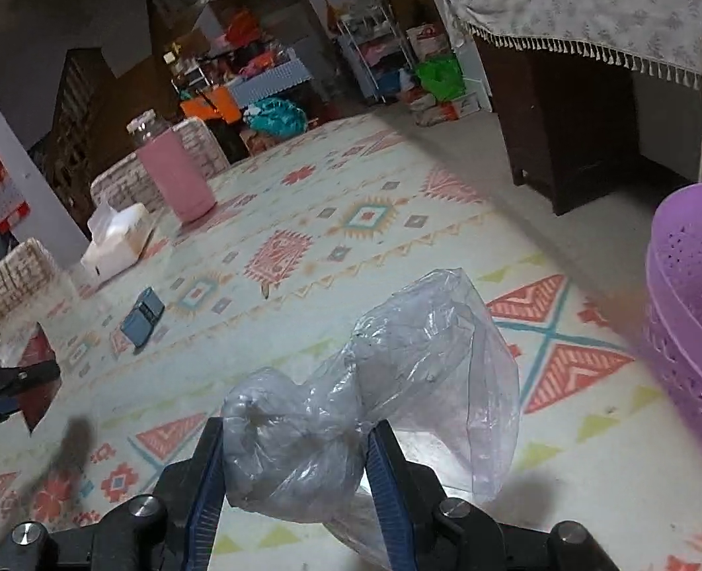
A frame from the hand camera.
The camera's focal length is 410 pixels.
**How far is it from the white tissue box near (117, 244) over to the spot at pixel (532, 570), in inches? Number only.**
24.7

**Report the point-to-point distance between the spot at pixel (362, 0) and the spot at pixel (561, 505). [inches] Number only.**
188.7

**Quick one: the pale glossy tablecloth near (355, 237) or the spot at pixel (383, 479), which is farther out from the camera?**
pale glossy tablecloth near (355, 237)

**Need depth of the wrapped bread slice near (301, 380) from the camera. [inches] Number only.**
Not visible

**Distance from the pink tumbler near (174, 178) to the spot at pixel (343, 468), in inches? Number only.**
22.1

